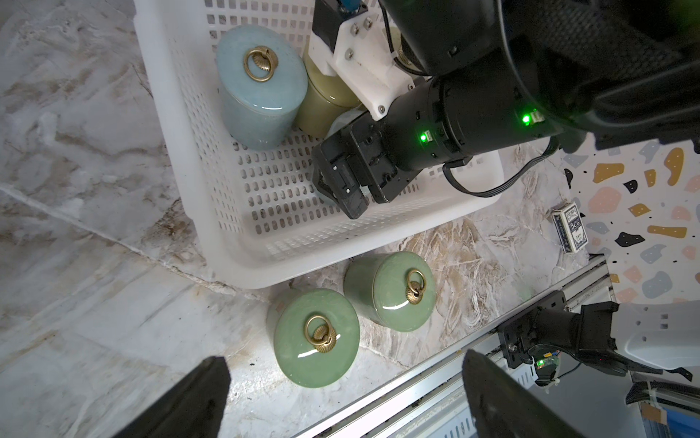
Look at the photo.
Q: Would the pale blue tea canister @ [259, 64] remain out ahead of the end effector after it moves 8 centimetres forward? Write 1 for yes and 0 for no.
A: 1
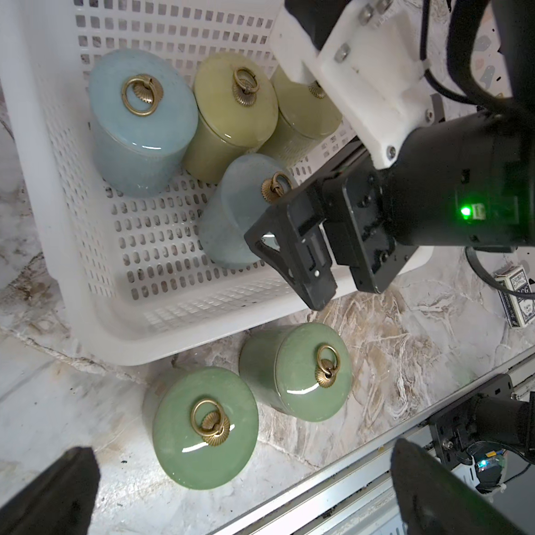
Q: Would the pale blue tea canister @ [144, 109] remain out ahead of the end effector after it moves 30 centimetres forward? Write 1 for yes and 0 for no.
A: 0
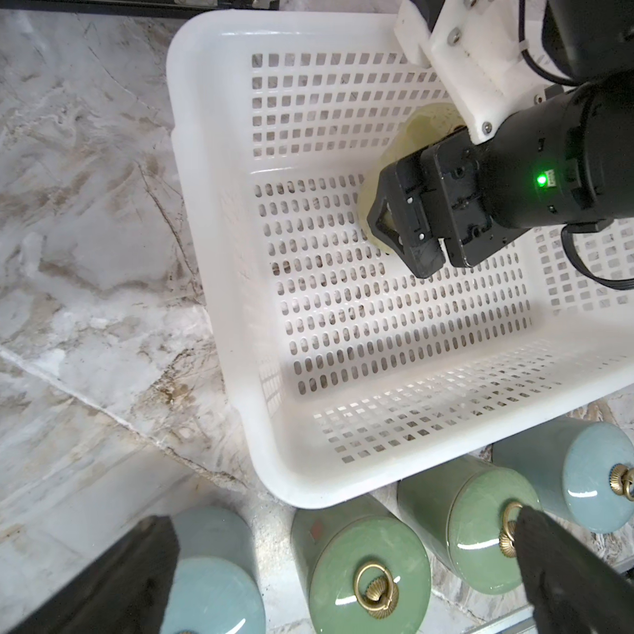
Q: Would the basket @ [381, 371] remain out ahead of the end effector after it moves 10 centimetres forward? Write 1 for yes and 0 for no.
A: 1
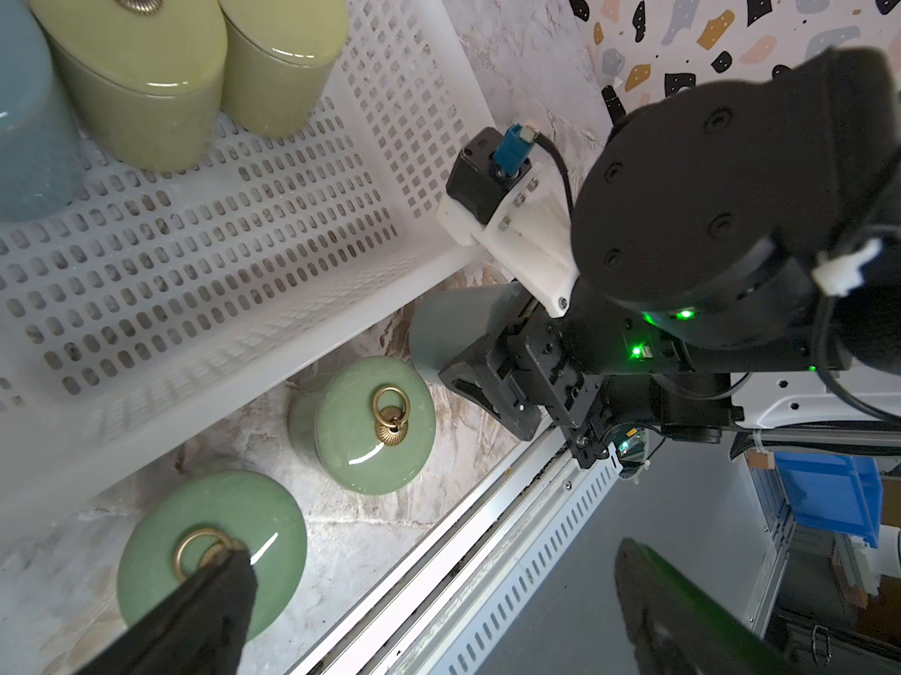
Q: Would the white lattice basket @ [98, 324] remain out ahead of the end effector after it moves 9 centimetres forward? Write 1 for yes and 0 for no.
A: 1
